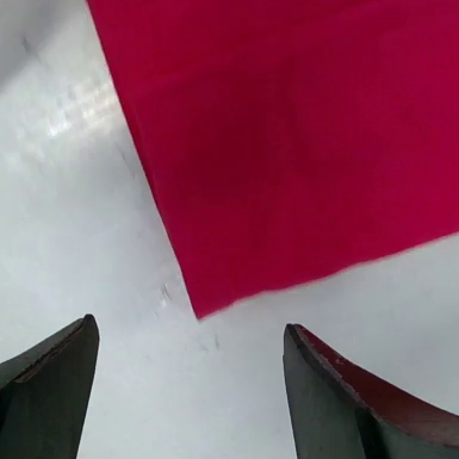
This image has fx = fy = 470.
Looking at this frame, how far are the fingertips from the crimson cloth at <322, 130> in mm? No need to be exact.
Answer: 112
